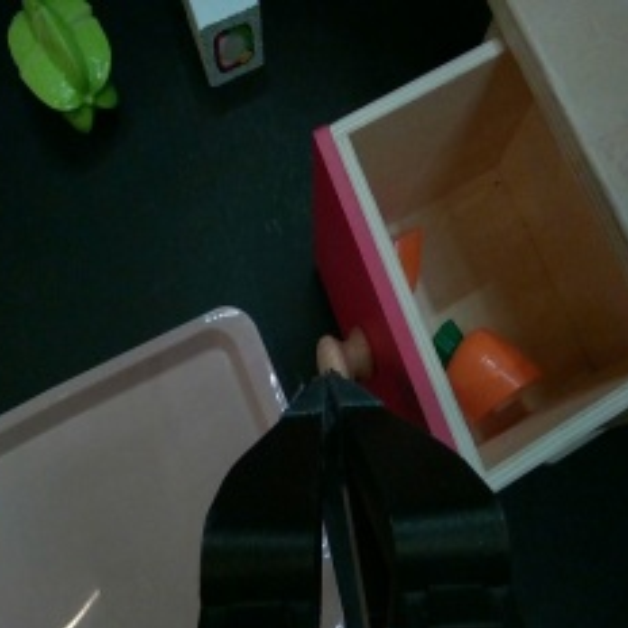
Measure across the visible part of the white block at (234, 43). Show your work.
True span ≈ 3.6 cm
Edges: (198, 43), (261, 43)
Span in the image = 261 - 198 = 63 px
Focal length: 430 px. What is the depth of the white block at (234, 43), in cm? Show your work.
Depth = focal length · true span / span in the image = 430 · 3.6 / 63 = 24.6 cm
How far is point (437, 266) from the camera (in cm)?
22.9
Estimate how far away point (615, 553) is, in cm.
20.9
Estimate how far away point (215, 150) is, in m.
0.247
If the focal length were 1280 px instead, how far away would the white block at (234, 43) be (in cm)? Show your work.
Depth = focal length · true span / span in the image = 1280 · 3.6 / 63 = 73.1 cm
